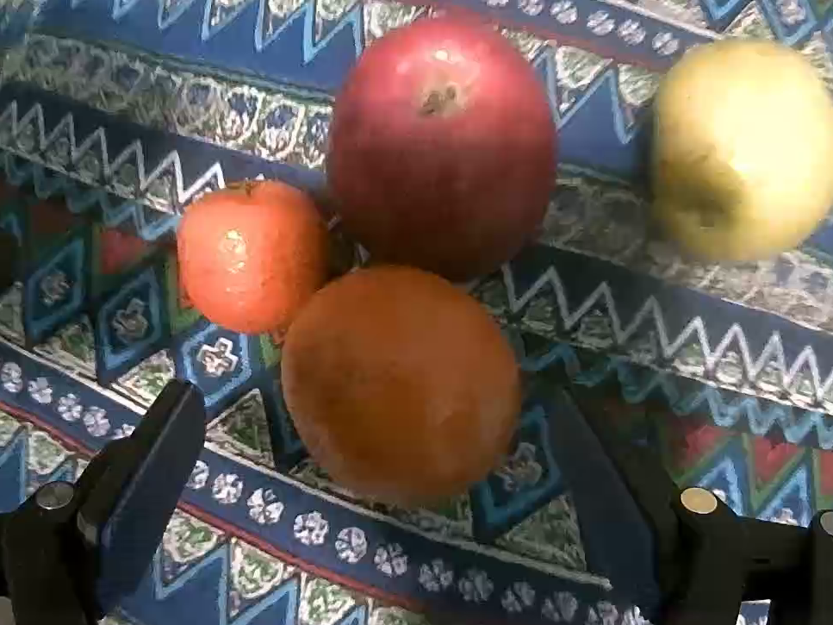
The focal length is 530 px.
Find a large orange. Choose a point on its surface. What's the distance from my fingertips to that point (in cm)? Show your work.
Where the fingertips would meet: at (379, 399), depth ≈ 12.9 cm
Large orange: at (399, 373), depth ≈ 11.3 cm
Ahead = object depth - fingertip depth = 11.3 - 12.9 = -1.6 cm
Right of the fingertips ≈ 0.4 cm
Down from the fingertips ≈ -1.0 cm
Straight-line distance = sqrt(ahead^2 + right^2 + down^2) = sqrt((-1.6)^2 + 0.4^2 + (-1.0)^2) = 1.9 cm
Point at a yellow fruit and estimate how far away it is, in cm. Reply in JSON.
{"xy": [749, 152], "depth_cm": 11.2}
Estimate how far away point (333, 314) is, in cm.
12.4
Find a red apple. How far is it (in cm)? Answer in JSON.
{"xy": [442, 128], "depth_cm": 12.6}
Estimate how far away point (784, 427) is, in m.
0.140
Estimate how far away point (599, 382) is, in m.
0.159
